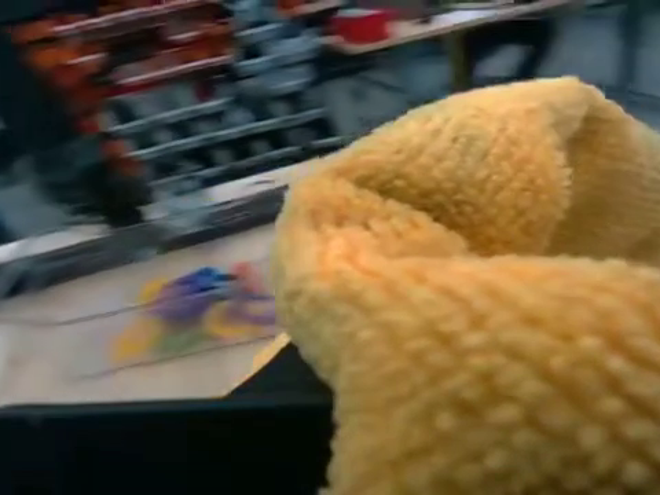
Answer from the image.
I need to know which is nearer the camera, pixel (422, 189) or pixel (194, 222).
pixel (422, 189)

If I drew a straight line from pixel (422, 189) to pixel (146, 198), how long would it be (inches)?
20.6 inches

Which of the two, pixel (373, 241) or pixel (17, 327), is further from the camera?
pixel (17, 327)

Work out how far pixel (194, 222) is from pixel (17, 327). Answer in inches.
9.6 inches

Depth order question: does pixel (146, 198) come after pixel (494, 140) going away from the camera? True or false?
true

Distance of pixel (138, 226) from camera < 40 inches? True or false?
true

